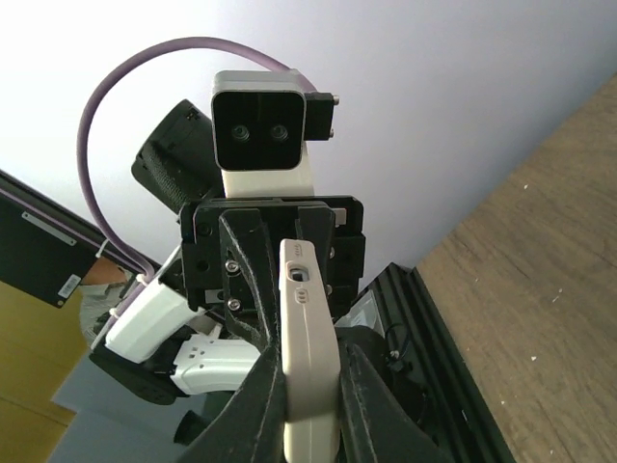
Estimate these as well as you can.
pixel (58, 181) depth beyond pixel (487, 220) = 10 centimeters
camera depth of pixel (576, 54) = 57 centimeters
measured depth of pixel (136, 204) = 68 centimeters
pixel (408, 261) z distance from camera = 73 centimeters
